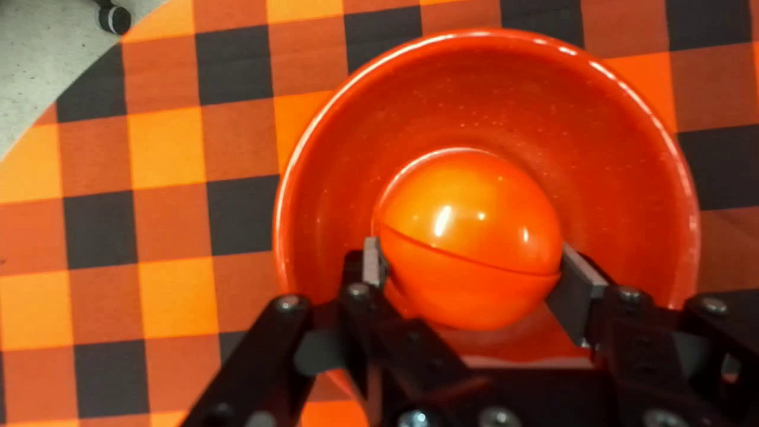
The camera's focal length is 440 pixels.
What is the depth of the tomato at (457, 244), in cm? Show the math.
True span ≈ 6.0 cm
Opposite edges: (394, 275), (549, 201)
Span in the image = √((549 − 394)² + (275 − 201)²) = 172 px
Depth = focal length × true span / span in the image = 440 × 6.0 / 172 = 15.3 cm
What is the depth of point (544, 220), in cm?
14.7
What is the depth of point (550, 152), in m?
0.197
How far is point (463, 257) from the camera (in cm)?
14.2
